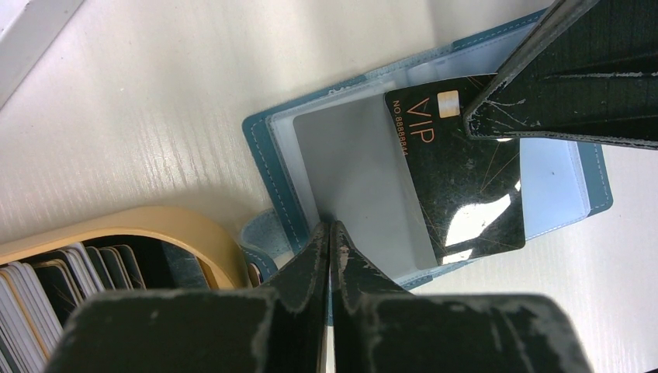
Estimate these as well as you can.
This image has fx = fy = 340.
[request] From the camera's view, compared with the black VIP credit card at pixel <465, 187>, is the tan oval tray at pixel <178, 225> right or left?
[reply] left
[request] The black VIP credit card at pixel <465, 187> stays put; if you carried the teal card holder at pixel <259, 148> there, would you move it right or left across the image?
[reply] right
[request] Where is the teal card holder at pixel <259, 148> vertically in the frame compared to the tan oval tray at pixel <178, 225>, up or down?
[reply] up
